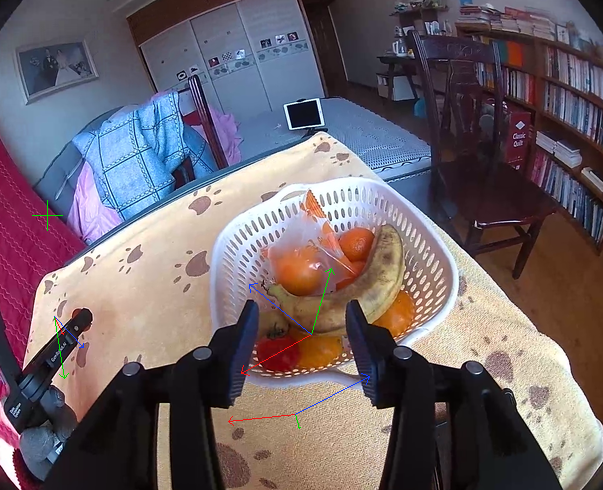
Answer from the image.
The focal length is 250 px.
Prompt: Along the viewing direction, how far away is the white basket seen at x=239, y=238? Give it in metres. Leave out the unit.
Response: 0.227

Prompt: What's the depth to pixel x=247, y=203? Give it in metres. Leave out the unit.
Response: 0.371

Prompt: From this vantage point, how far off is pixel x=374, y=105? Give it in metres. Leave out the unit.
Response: 2.882

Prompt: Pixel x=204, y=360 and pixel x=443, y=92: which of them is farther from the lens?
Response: pixel x=443, y=92

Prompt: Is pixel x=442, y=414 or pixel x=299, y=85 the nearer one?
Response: pixel x=442, y=414

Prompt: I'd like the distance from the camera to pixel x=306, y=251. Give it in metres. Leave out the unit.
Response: 0.183

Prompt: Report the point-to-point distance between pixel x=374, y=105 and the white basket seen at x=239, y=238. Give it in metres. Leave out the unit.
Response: 3.427

